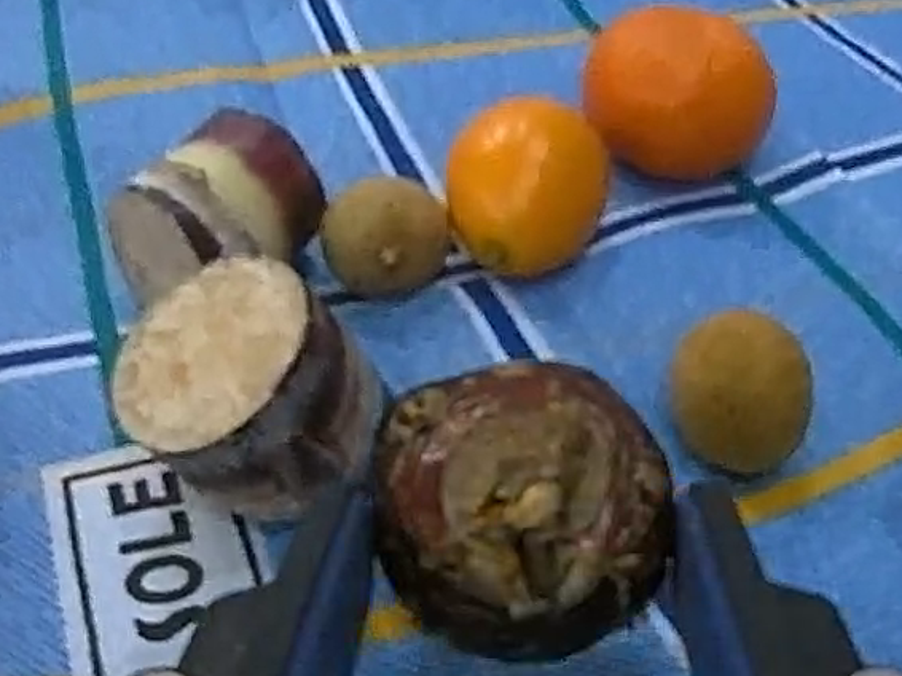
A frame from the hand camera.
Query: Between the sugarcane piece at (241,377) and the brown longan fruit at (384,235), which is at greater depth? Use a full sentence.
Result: When the sugarcane piece at (241,377) and the brown longan fruit at (384,235) are compared by camera distance, the farther is the brown longan fruit.
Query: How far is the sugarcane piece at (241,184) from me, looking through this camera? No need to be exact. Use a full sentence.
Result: The sugarcane piece at (241,184) lies at roughly 182 mm from the camera.
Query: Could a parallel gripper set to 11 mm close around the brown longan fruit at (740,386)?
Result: No.
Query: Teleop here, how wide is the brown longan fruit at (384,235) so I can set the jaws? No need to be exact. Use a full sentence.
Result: The breadth of the brown longan fruit at (384,235) is about 26 mm.
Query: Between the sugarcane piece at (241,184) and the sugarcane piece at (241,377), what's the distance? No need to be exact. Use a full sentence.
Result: The direct distance between the sugarcane piece at (241,184) and the sugarcane piece at (241,377) works out to 57 mm.
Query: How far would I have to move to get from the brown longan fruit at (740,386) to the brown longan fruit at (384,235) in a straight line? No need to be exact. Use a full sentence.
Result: Going straight from the brown longan fruit at (740,386) to the brown longan fruit at (384,235) covers 76 mm.
